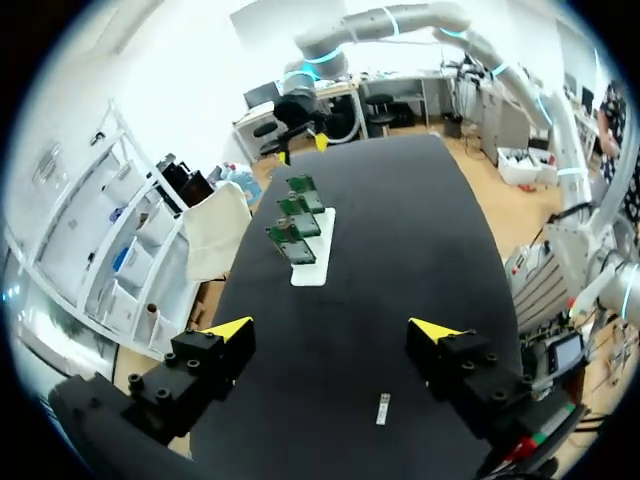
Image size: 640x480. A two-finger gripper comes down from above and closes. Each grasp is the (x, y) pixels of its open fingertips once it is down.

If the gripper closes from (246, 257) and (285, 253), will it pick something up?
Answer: No

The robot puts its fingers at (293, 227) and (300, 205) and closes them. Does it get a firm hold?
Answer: No

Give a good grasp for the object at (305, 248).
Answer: [[265, 239], [306, 231]]

